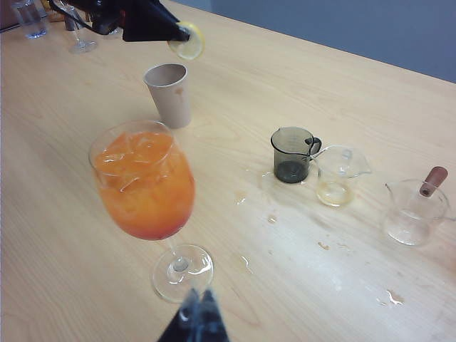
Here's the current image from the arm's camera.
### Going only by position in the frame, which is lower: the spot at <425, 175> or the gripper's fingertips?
the gripper's fingertips

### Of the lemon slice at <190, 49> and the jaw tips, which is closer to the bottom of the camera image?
the jaw tips

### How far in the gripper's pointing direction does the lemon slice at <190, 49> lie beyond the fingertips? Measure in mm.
approx. 413 millimetres

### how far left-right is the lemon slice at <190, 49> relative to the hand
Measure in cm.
left 5.8 centimetres

